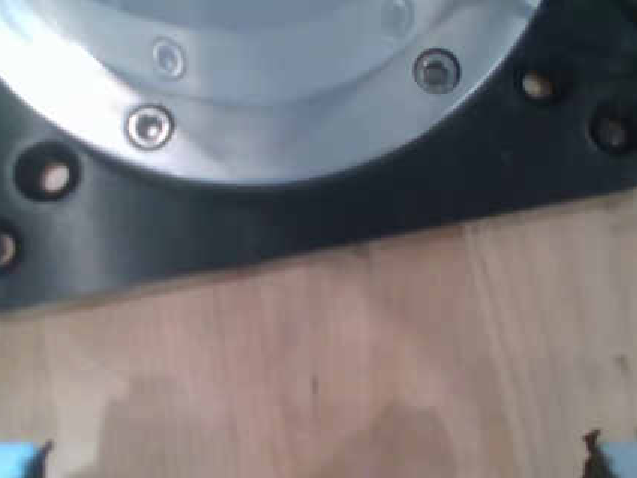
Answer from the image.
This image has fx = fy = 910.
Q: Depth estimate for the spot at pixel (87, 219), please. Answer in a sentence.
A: Measured from the camera, the spot at pixel (87, 219) is 17.8cm away.
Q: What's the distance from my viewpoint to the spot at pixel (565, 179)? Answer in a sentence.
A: The z-distance from the camera to the spot at pixel (565, 179) is 17.7cm.
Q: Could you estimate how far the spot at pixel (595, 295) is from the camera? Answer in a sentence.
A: Looking through the camera, the spot at pixel (595, 295) is about 17.8cm away.
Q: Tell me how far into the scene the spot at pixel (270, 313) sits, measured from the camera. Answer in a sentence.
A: The estimated depth of the spot at pixel (270, 313) from the camera is 17.9cm.
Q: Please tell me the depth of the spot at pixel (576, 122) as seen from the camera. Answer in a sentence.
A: The distance from the camera to the spot at pixel (576, 122) is 17.8cm.
